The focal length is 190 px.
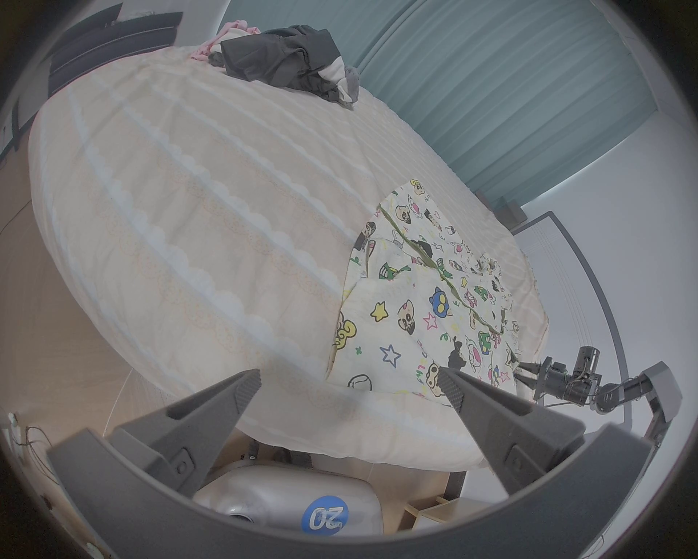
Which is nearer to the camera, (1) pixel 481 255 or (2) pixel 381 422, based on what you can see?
(2) pixel 381 422

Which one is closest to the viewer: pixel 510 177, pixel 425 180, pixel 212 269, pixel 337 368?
pixel 212 269

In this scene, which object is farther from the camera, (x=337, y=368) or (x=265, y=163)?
(x=265, y=163)

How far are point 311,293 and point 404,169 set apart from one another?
1.545ft

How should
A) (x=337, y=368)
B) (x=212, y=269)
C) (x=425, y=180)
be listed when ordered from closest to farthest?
(x=212, y=269) → (x=337, y=368) → (x=425, y=180)

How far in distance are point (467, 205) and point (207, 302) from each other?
1.042 m

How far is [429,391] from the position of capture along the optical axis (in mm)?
199

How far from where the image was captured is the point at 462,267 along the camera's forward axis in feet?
1.304

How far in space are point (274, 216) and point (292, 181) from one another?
0.221 ft

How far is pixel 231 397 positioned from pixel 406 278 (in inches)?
8.66

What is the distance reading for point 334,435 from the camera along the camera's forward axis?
0.137 m

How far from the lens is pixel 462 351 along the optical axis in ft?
0.882

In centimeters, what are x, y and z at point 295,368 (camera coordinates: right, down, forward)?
(-4.3, 7.1, 14.0)

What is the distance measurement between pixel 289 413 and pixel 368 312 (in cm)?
11.7

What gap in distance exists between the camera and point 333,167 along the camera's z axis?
0.897ft

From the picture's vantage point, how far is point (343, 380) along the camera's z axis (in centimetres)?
15.4

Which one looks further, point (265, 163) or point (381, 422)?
point (265, 163)

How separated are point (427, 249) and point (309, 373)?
10.61 inches

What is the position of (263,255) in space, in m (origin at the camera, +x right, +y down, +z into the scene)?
(-0.077, -0.022, 0.159)

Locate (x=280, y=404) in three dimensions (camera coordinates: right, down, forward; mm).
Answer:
(-53, 97, 125)

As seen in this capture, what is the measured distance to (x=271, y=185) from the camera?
0.637ft

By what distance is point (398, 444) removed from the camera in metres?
0.163

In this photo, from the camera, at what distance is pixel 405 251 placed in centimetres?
28.4
